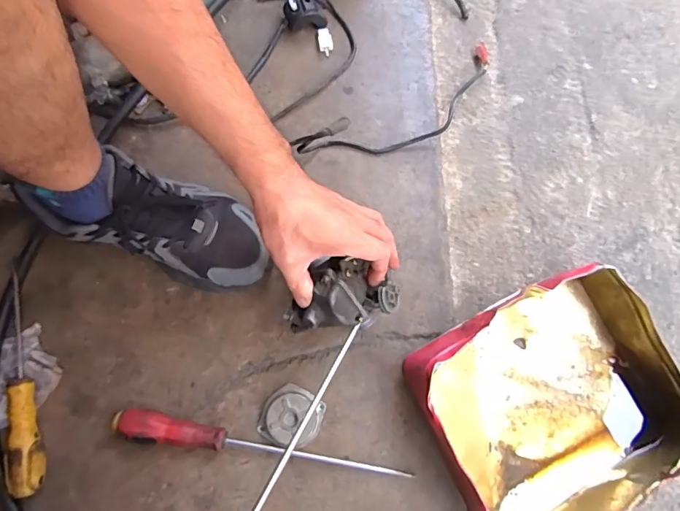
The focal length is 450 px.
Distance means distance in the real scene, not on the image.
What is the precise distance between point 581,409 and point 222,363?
412 millimetres

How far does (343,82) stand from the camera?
59.4 centimetres

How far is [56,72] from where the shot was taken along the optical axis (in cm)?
24.6

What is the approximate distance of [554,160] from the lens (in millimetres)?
597

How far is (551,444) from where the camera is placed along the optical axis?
49.4 centimetres

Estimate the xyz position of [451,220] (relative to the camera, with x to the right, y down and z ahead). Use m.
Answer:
(0.138, -0.044, 0.554)

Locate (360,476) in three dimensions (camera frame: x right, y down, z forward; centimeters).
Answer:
(2.2, 23.0, 46.5)

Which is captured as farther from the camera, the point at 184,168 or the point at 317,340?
the point at 184,168

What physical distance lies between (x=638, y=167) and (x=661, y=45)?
0.232 m

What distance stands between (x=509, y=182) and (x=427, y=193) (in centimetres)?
11.8

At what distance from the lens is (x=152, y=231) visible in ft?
1.473

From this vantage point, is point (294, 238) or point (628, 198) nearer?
point (294, 238)

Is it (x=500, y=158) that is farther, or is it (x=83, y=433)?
(x=500, y=158)

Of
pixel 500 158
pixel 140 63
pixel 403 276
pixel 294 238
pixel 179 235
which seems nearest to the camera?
pixel 140 63

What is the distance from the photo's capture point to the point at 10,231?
0.537m

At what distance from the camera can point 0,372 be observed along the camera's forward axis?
0.488 meters

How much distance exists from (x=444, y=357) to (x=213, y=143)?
0.284 metres

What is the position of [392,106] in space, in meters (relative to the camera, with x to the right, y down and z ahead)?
(0.070, -0.197, 0.589)

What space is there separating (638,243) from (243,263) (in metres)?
0.508

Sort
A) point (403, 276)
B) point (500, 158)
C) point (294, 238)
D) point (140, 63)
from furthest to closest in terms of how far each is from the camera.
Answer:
point (500, 158) > point (403, 276) > point (294, 238) > point (140, 63)

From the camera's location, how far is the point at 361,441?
1.559 ft

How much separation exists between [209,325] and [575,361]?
1.401 ft

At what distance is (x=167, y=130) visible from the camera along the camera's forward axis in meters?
0.579
